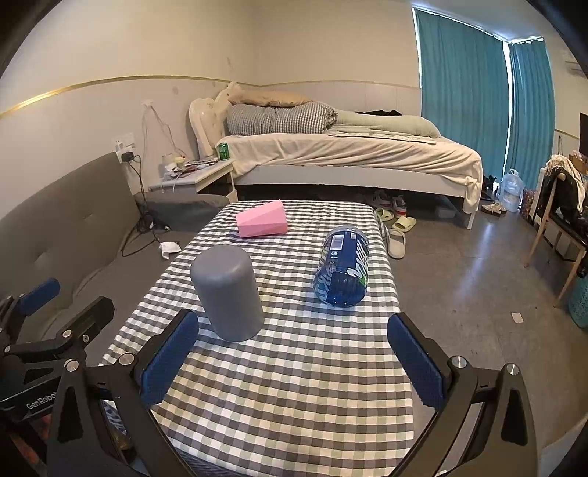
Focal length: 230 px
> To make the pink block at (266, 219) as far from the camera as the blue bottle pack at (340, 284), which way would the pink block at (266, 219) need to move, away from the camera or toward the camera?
Toward the camera
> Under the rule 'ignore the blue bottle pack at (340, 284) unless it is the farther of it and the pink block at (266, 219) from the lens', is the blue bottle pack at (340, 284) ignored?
Yes
